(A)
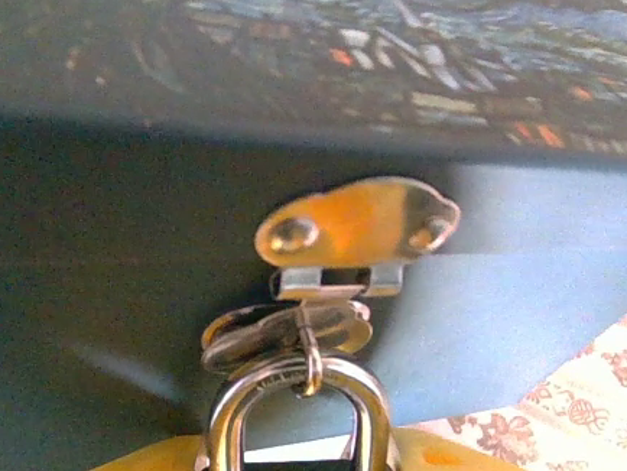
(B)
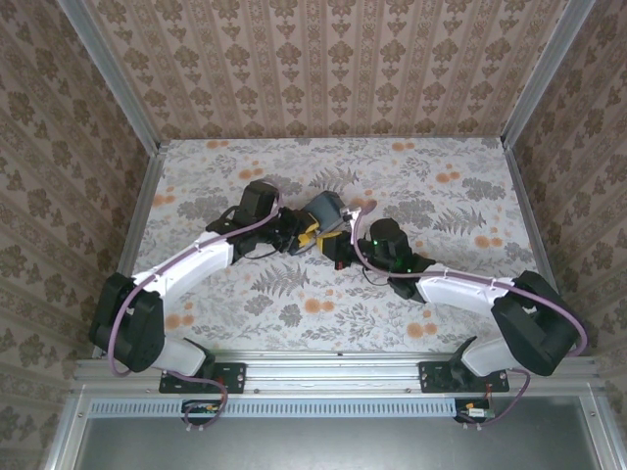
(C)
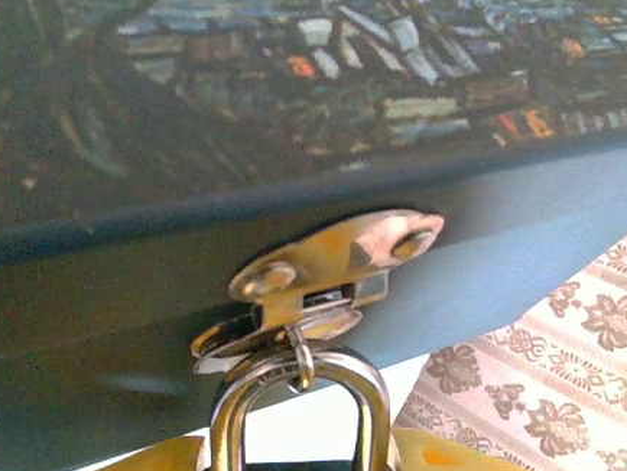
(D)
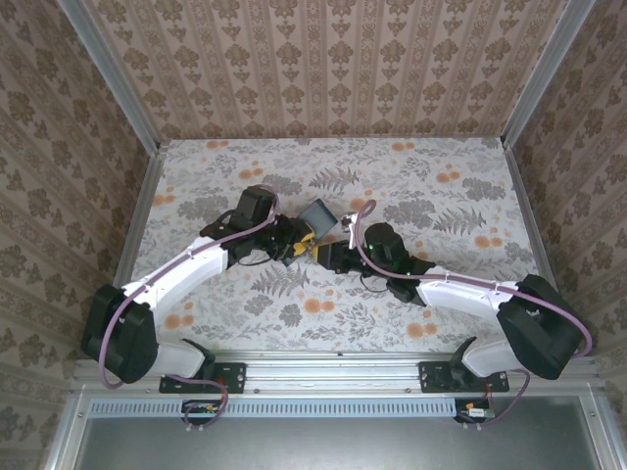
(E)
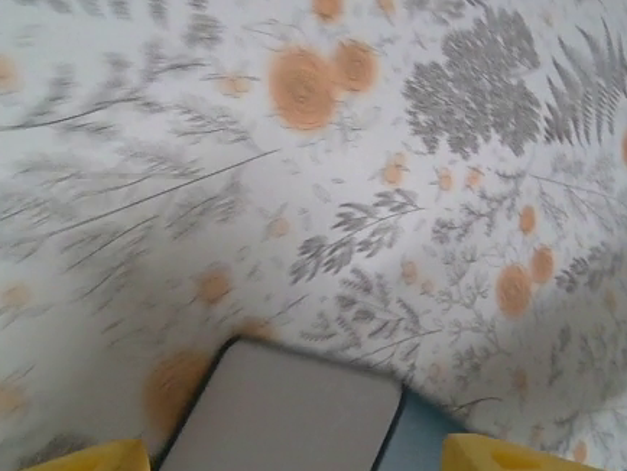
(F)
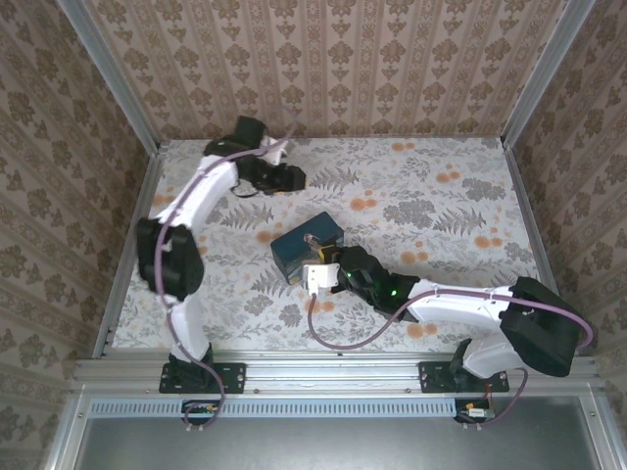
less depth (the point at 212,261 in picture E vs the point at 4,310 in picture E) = the point at 4,310 in picture E
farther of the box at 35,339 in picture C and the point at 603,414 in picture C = the point at 603,414 in picture C
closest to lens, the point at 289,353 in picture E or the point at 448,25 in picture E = the point at 289,353 in picture E
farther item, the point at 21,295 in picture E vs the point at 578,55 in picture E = the point at 578,55 in picture E
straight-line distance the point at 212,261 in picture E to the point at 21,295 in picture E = 8.9cm
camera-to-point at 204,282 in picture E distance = 27.5cm
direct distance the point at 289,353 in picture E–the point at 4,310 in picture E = 12.0cm
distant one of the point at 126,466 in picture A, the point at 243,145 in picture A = the point at 126,466 in picture A
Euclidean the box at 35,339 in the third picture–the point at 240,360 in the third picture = 2.7cm
